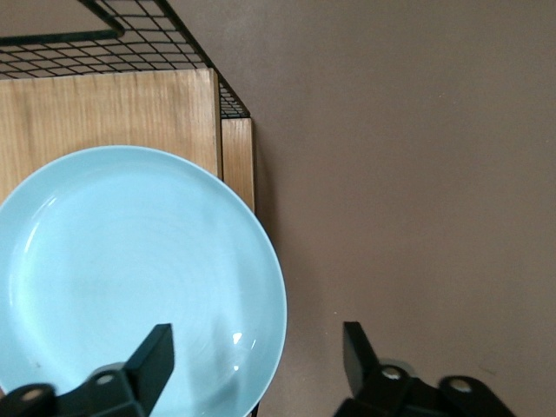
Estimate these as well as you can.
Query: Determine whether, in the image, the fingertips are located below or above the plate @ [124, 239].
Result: below
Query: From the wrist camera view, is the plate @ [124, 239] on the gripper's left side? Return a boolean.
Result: true
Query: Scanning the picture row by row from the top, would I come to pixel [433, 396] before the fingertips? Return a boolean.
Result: false
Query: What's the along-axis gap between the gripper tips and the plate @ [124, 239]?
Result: ~46 millimeters
